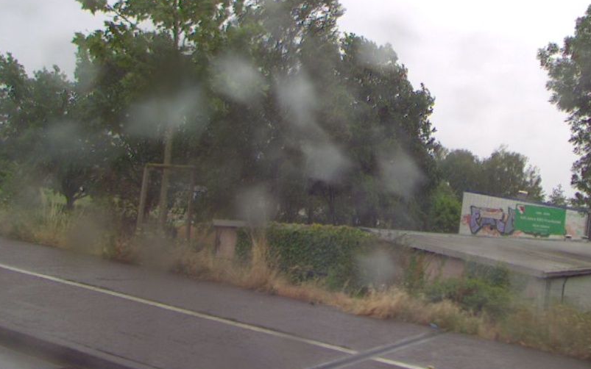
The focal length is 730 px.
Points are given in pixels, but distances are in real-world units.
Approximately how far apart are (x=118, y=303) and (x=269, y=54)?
35.0 m

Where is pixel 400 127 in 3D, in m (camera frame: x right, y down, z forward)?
(8.47, -4.34, 57.73)

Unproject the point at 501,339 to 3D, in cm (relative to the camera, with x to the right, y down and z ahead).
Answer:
(245, 177, 842)

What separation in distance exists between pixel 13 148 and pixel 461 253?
45.9 meters

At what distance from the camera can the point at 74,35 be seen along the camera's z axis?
12.8m

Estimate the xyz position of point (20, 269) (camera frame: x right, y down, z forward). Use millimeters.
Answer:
(-3623, 1092, 9853)

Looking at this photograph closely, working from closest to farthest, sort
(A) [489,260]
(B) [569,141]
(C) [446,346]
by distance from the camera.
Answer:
(C) [446,346] → (A) [489,260] → (B) [569,141]

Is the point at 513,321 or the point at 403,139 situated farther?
the point at 403,139

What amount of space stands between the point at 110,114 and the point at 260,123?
40.3 feet

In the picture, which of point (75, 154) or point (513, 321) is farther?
point (75, 154)

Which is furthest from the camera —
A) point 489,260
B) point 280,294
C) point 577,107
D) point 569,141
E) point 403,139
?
point 403,139

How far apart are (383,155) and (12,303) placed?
1878 inches

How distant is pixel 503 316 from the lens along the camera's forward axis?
10136 mm

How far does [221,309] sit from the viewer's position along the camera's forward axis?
27.9 feet

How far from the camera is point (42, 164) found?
50738 millimetres

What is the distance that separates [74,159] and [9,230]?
39.2 metres

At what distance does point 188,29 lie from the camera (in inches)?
498

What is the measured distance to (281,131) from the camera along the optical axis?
42696mm

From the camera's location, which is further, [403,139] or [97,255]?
[403,139]

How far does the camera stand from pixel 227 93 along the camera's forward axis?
12733 mm

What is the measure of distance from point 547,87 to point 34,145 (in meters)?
36.2

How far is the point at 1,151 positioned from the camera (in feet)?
184

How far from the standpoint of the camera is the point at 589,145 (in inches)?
1210
